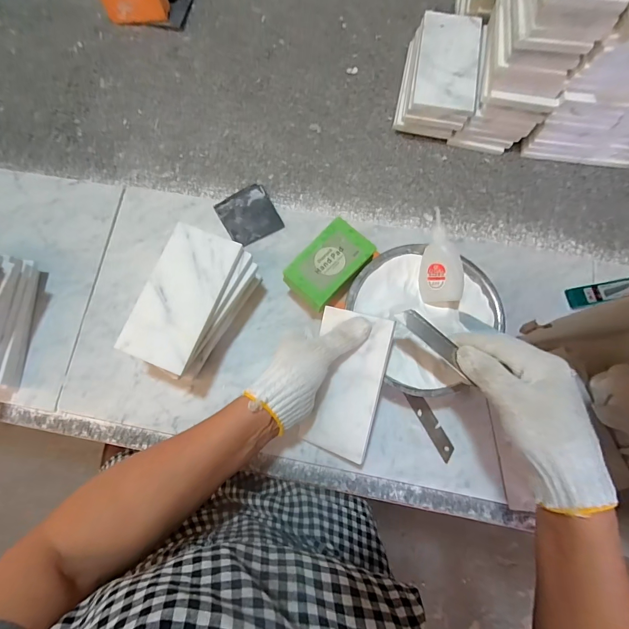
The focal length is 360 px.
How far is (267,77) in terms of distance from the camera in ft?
1.833

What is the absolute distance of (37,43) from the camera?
0.554 metres

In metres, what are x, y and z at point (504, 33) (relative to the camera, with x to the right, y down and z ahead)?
(0.214, -0.321, 0.452)

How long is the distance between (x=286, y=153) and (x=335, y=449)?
1.325ft

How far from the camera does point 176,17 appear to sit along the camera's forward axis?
57.6 centimetres

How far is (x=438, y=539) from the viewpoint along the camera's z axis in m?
1.128

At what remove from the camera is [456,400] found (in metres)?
0.423

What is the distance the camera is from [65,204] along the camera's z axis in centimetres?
47.1

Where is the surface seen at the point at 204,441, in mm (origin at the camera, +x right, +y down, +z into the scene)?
(-100, 114, 308)

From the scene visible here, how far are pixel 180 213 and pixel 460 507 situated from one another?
491 millimetres

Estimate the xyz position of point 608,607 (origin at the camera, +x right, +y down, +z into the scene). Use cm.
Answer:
(20.3, 20.5, 26.2)

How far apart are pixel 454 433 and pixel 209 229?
387mm

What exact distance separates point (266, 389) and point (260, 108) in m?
0.433

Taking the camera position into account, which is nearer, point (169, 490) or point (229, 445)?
point (169, 490)

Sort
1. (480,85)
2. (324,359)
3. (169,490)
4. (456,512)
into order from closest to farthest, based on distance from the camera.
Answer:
1. (169,490)
2. (324,359)
3. (456,512)
4. (480,85)

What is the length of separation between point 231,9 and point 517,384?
688mm

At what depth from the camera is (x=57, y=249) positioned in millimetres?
451

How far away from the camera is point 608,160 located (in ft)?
1.761

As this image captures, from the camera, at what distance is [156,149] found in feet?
1.683

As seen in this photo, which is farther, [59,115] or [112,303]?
[59,115]

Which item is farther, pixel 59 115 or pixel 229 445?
pixel 59 115

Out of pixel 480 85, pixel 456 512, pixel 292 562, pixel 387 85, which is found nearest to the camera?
pixel 292 562

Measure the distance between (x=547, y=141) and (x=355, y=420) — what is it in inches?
17.64
